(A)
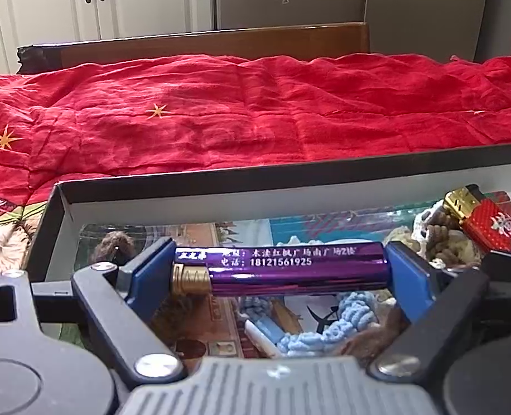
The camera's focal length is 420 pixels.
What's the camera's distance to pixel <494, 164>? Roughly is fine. around 235 mm
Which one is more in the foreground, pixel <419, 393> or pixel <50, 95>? pixel <419, 393>
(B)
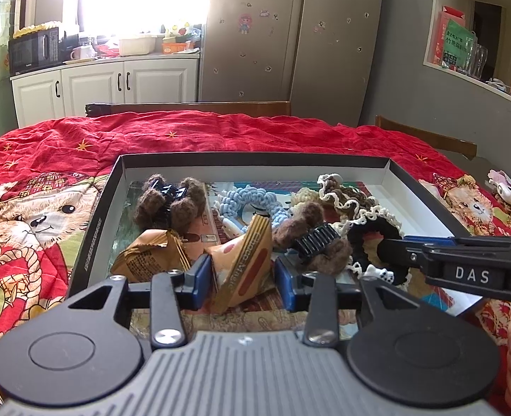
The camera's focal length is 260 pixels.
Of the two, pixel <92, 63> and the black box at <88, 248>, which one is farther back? pixel <92, 63>
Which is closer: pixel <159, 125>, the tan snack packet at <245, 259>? the tan snack packet at <245, 259>
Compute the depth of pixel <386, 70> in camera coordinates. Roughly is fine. around 1185 mm
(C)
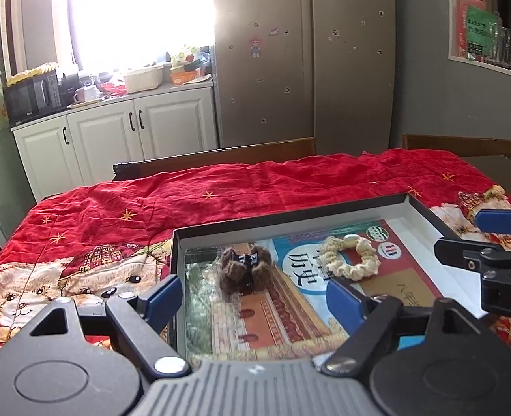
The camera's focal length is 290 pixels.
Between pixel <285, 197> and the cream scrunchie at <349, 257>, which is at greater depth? pixel <285, 197>
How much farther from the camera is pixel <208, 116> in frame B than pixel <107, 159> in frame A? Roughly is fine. 123 mm
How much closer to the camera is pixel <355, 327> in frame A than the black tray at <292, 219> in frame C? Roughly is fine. 206 mm
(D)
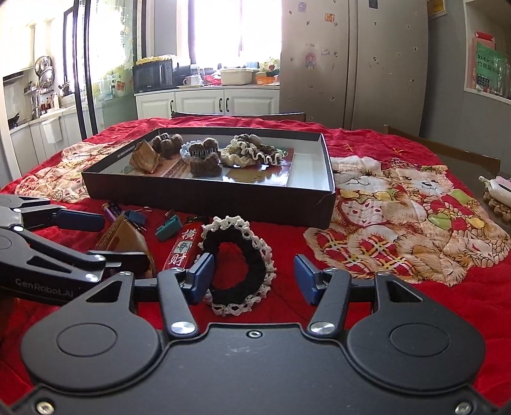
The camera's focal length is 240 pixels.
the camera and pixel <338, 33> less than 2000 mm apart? yes
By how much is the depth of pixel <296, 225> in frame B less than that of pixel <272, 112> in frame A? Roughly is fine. 156 mm
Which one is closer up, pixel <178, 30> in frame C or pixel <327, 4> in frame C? pixel <327, 4> in frame C
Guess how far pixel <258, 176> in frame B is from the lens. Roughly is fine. around 271 mm
